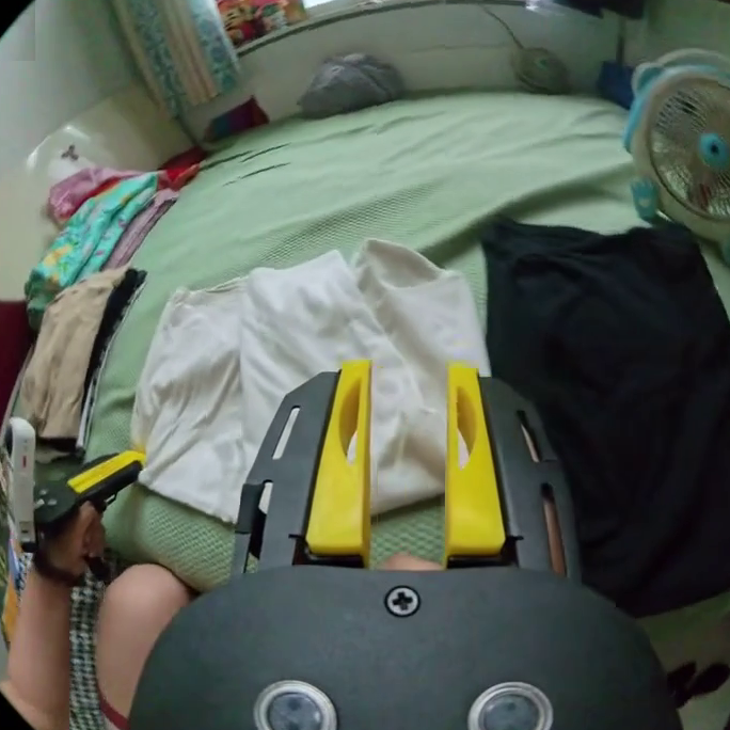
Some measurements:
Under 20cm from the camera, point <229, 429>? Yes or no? no
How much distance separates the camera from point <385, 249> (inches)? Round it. about 12in
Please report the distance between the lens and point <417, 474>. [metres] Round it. about 0.22m
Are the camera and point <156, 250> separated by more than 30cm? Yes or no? yes
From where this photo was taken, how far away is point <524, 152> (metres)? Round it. about 0.44m
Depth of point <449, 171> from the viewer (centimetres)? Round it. about 43cm
